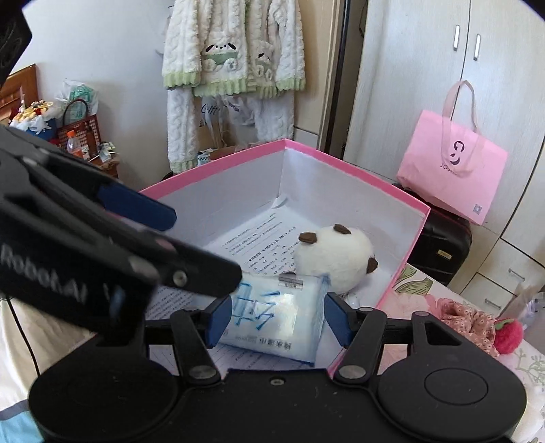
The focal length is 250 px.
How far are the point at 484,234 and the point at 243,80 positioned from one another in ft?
3.40

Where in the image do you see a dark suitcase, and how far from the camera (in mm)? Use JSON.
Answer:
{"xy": [443, 245], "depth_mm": 634}

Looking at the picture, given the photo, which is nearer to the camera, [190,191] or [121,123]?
[190,191]

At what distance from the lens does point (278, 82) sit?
849 millimetres

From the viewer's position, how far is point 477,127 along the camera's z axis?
0.56 m

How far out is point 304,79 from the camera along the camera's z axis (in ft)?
2.81

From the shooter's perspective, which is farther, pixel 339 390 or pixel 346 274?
pixel 346 274

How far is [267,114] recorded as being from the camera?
1.04 m

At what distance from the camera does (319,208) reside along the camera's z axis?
333 millimetres

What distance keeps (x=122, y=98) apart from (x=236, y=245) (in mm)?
1249

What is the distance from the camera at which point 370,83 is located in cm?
71.4

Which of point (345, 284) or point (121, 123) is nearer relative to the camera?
point (345, 284)

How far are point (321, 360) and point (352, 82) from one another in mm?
1066

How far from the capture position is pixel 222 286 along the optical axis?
0.339 ft

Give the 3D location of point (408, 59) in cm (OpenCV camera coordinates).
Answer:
(43.2, -59.5, 58.2)

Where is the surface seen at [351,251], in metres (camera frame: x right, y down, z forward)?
(0.070, 0.009, 0.230)

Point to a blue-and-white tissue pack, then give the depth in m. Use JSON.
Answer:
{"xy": [279, 310], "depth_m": 0.211}

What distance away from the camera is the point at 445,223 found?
2.120 feet

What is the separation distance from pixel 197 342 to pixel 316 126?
3.751 ft

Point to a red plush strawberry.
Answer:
(508, 334)
